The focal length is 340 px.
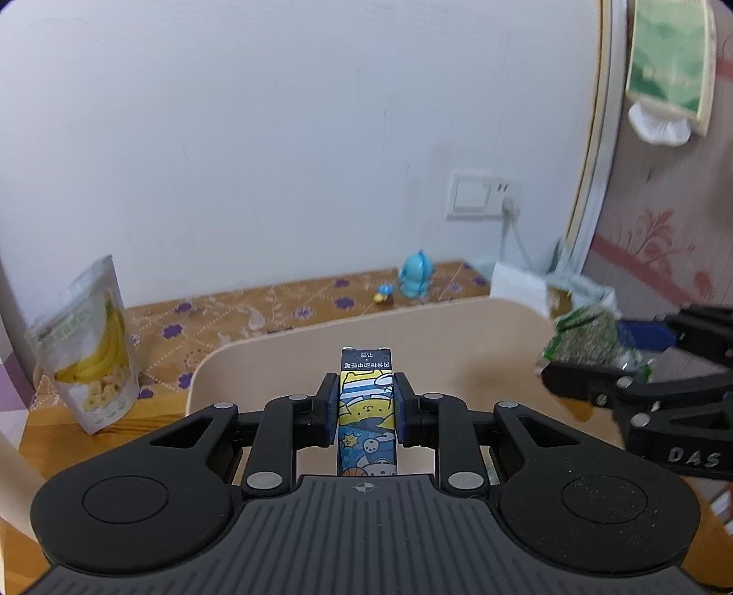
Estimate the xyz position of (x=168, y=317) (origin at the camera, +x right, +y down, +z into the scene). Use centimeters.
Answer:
(-28.8, 2.6, 44.1)

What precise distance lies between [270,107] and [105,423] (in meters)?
0.434

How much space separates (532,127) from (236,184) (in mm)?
549

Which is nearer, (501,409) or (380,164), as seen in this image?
(501,409)

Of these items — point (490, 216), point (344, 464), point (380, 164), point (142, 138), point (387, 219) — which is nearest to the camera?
point (344, 464)

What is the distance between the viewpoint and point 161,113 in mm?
335

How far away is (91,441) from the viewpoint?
0.251 meters

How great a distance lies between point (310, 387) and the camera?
282mm

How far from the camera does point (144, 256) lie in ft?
1.394

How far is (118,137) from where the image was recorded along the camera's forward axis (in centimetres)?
32.4

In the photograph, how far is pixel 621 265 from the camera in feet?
2.089

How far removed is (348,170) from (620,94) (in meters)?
0.664

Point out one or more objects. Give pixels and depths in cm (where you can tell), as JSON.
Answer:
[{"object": "wooden tabletop", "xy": [51, 440]}, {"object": "beige plastic storage bin", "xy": [458, 339], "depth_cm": 32.0}]

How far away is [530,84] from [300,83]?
0.430 metres

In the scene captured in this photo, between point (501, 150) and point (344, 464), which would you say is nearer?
point (344, 464)

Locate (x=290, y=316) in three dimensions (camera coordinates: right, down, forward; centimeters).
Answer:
(-10.4, 2.2, 46.6)

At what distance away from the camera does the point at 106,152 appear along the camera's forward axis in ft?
1.070

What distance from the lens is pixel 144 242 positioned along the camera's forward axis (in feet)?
1.362
